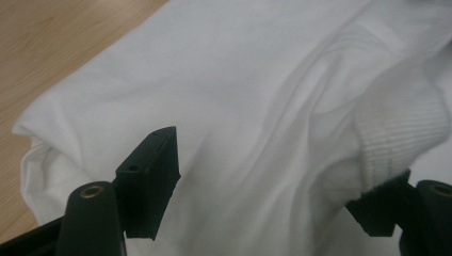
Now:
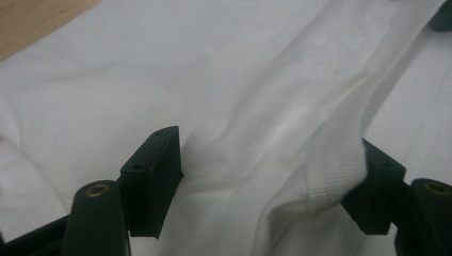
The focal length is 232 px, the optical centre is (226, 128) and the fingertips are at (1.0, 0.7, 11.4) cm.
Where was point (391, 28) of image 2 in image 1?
[431, 26]
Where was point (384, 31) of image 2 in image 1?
[421, 30]
